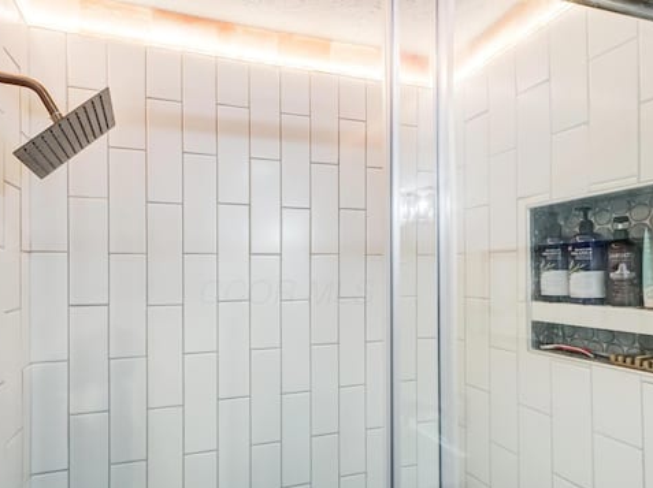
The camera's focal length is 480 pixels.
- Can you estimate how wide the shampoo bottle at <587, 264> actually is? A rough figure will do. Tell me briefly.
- I'd estimate 0.1 metres.
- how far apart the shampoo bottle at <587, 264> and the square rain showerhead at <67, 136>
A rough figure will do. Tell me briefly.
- Somewhere around 1.3 metres.
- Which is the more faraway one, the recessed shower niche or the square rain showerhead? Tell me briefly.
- Probably the recessed shower niche.
